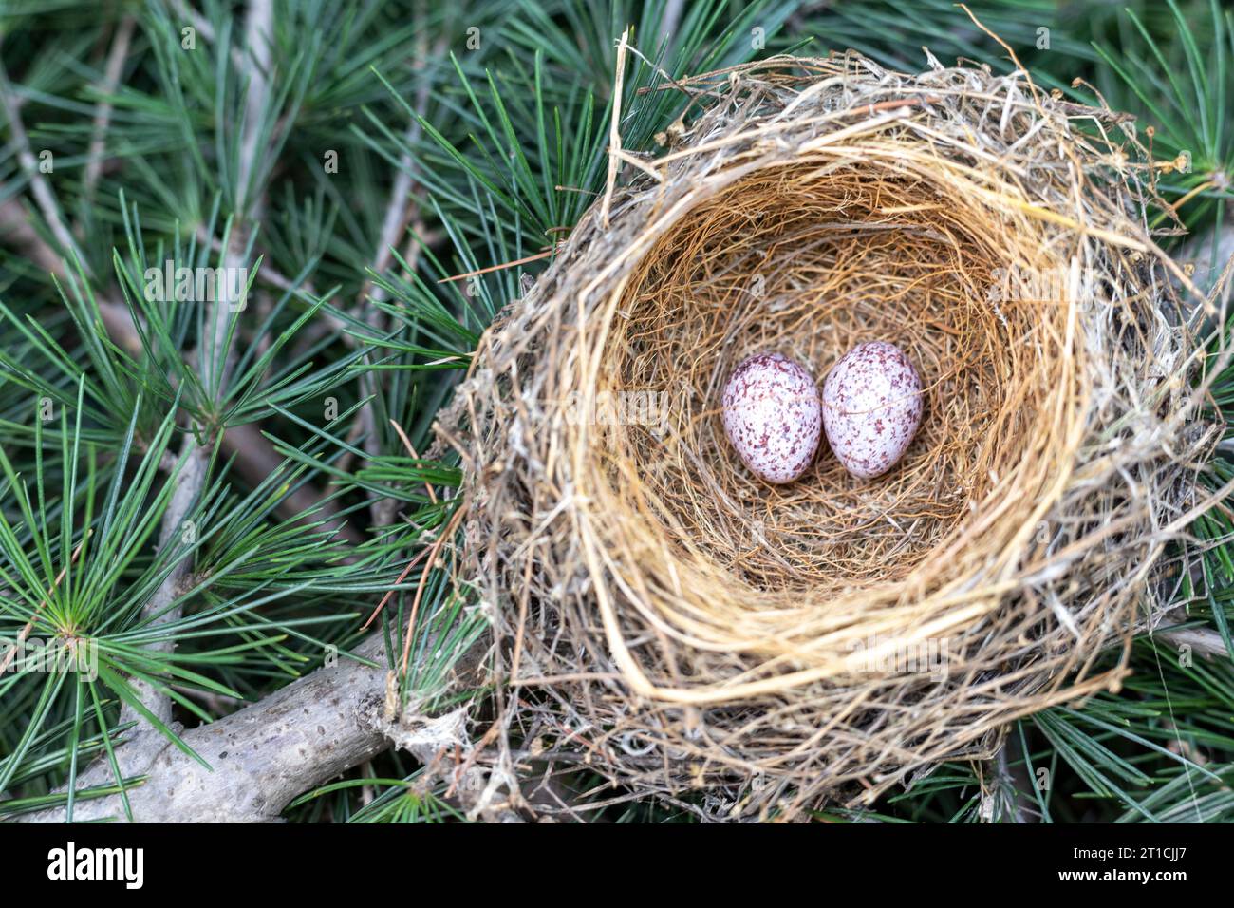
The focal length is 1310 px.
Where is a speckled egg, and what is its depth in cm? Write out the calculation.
Location: (871, 407)
Endpoints: (863, 479), (879, 341)
Size in pixels = √((879 − 863)² + (479 − 341)²) = 139 px
Physical size ≈ 2.0 cm
Distance from the camera = focal length × physical size ÷ size in pixels = 1310 × 2.0 ÷ 139 = 18.8 cm
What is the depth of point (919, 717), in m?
0.152
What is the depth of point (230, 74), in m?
0.200
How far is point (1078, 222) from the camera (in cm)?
15.8
